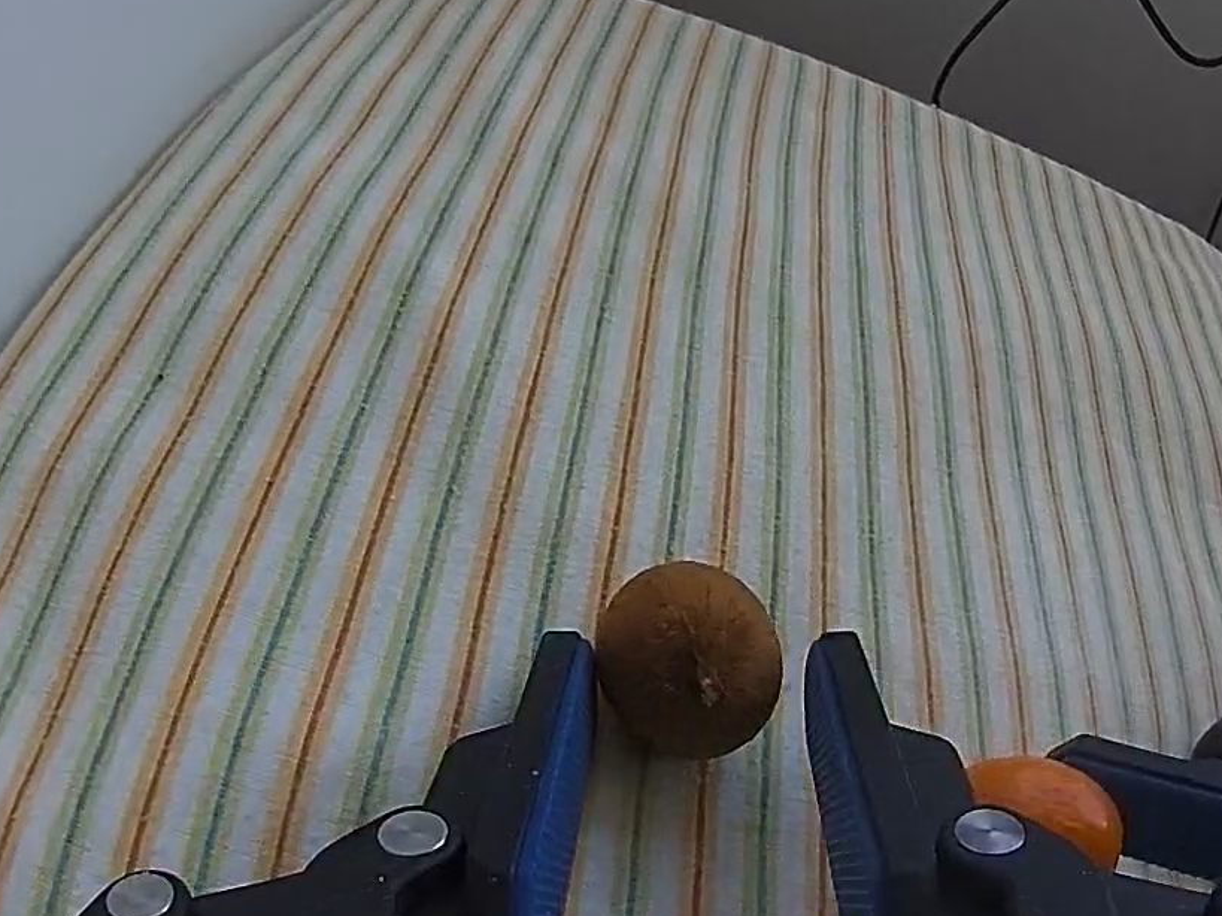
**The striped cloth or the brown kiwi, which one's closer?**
The brown kiwi is in front.

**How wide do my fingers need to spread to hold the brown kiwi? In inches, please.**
Just about 1.0 in.

